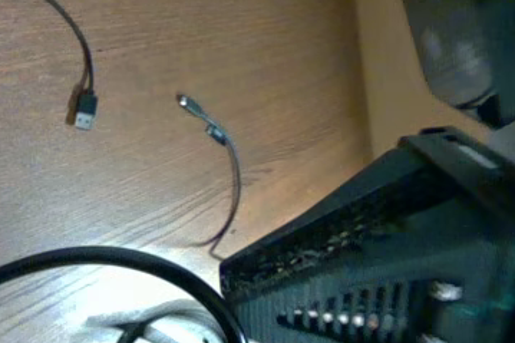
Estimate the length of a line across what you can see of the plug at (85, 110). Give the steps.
Physical size ≈ 3.2 cm
Opposite edges: (84, 129), (87, 91)
Size in pixels = sqrt((87 - 84)^2 + (129 - 91)^2) = 38 px
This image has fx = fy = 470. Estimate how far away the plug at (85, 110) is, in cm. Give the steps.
Depth = focal length * physical size / size in pixels = 470 * 3.2 / 38 = 39.6 cm
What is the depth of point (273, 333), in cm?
14.2
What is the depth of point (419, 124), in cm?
85.2
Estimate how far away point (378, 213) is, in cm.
14.8
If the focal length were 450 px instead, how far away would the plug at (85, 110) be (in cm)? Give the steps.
Depth = focal length * physical size / size in pixels = 450 * 3.2 / 38 = 37.9 cm
